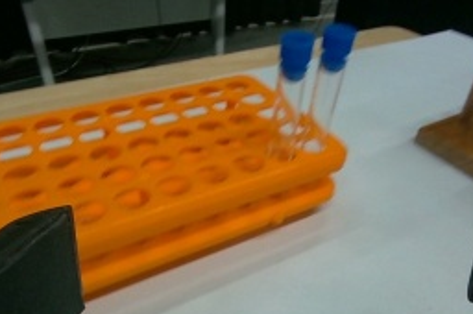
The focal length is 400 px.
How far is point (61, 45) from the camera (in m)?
1.927
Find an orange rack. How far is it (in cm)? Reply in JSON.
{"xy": [169, 181], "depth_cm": 21.3}
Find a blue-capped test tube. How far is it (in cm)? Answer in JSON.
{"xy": [298, 41], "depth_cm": 18.7}
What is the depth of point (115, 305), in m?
0.209
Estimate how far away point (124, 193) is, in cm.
20.4
